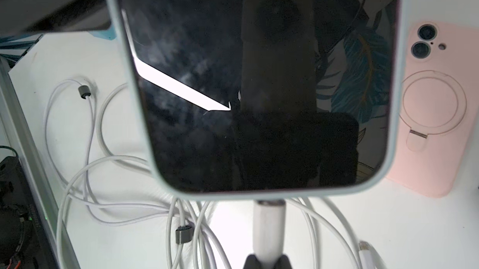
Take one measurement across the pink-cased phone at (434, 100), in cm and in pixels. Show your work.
Real span: about 15.3 cm
Endpoints: (407, 187), (459, 25)
Span in pixels = sqrt((459 - 407)^2 + (187 - 25)^2) = 170 px
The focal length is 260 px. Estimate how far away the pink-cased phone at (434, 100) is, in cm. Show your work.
Depth = focal length * real span / span in pixels = 260 * 15.3 / 170 = 23.4 cm
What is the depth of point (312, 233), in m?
0.251
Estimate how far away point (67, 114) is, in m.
0.377
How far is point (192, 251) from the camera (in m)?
0.275
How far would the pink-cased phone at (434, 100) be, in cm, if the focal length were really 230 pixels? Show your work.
Depth = focal length * real span / span in pixels = 230 * 15.3 / 170 = 20.7 cm
